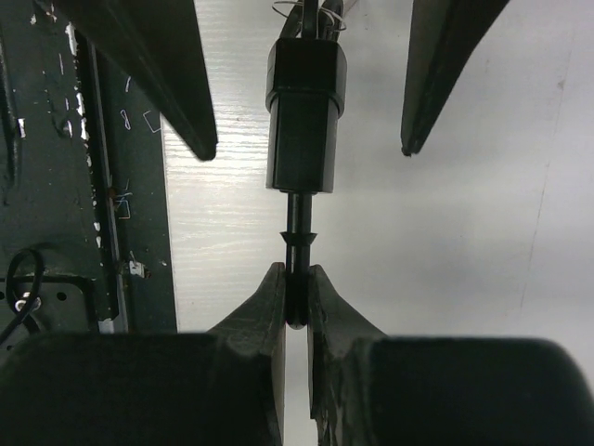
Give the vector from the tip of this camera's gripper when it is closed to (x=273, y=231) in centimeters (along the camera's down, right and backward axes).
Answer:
(-1.6, -1.7, -8.6)

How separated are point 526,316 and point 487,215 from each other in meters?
0.08

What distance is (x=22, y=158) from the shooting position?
0.22 metres

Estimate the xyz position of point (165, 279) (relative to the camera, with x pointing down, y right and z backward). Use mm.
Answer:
(37, -97, -261)

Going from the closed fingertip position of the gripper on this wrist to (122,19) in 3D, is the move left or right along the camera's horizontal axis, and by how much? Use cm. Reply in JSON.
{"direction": "left", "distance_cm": 3.9}

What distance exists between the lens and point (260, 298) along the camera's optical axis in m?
0.10

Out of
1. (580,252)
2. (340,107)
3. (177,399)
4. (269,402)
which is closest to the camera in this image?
(177,399)

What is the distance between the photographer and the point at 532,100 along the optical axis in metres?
0.21

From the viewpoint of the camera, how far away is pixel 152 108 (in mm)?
230

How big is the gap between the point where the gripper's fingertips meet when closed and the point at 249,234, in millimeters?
93

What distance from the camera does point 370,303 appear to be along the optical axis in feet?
0.81

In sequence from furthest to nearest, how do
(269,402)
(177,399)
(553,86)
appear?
(553,86) > (269,402) > (177,399)

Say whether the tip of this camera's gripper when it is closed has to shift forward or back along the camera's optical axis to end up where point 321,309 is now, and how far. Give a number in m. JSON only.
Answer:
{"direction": "back", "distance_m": 0.055}

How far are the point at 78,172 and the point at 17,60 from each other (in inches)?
2.68

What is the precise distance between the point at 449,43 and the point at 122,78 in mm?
209

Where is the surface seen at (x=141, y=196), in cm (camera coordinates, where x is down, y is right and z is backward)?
(-2.1, -10.8, -24.5)

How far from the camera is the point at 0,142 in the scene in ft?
0.71

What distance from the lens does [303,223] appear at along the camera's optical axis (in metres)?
0.13

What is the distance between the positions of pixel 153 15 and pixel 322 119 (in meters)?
0.06

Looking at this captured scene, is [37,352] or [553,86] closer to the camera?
[37,352]

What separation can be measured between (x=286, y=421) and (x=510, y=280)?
19.1cm

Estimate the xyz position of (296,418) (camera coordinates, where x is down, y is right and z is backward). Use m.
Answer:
(0.144, -0.003, -0.273)

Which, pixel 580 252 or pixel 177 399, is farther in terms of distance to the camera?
pixel 580 252

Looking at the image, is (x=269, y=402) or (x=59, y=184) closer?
(x=269, y=402)

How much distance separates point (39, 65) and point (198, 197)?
0.12 metres

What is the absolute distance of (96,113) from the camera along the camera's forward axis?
0.22 meters

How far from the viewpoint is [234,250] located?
9.38 inches
